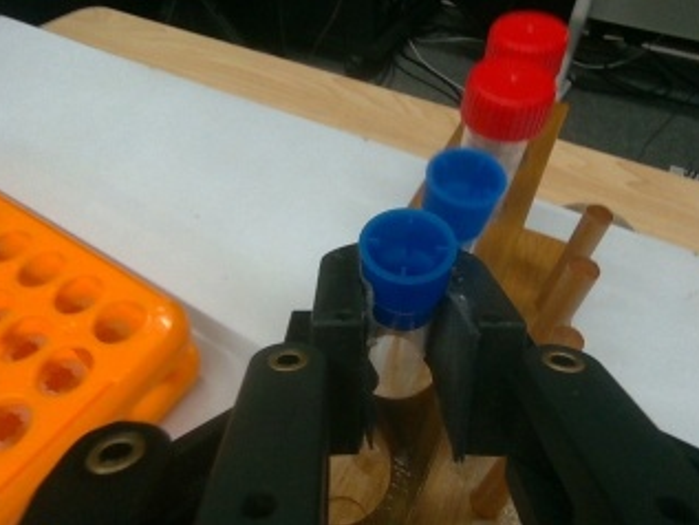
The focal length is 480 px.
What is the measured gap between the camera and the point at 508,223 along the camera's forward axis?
5.52 inches

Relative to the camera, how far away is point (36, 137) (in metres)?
0.32

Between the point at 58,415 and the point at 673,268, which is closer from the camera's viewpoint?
the point at 58,415

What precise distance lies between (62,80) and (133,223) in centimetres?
19.0

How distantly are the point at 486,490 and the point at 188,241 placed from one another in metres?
0.19

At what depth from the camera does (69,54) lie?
39.9 centimetres

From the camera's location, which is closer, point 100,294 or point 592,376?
point 592,376

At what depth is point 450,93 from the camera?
1549 millimetres

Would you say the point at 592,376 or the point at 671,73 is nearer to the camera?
the point at 592,376

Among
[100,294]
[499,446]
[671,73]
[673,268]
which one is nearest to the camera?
[499,446]

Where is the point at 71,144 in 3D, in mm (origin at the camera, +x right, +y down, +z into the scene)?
(-184, -78, 315)

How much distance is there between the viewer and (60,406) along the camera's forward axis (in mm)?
144

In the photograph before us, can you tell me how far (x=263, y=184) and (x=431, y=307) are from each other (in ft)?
0.72

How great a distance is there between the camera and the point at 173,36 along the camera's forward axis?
0.47 m

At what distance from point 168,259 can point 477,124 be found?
0.611 ft

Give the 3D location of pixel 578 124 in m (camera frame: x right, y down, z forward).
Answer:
(0.678, -0.408, 1.409)

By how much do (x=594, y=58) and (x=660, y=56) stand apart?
241 millimetres

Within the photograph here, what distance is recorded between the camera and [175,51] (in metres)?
0.44

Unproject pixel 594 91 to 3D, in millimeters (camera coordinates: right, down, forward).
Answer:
(785, -548, 1526)

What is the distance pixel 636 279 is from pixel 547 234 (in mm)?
51

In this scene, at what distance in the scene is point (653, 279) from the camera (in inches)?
9.40

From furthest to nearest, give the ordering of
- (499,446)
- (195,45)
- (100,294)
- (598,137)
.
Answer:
(598,137) → (195,45) → (100,294) → (499,446)

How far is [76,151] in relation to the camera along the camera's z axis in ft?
1.02
